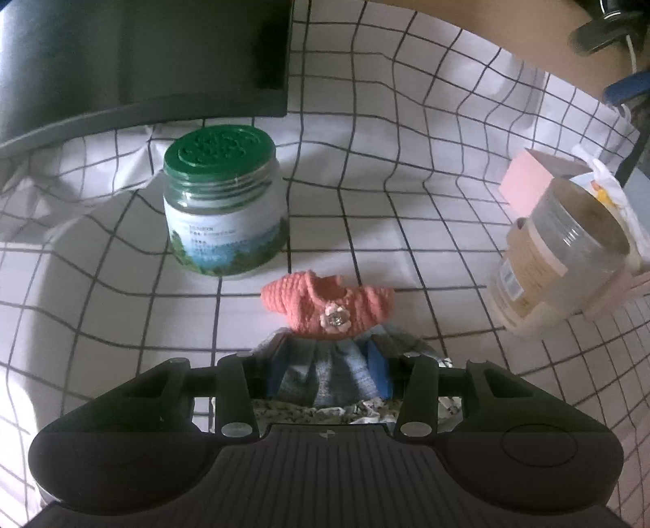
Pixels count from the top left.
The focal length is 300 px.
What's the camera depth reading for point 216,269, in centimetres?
About 17.0 cm from the camera.

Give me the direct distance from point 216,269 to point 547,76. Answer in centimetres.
approx 44.4 cm

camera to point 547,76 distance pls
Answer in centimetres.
About 25.7 cm from the camera.

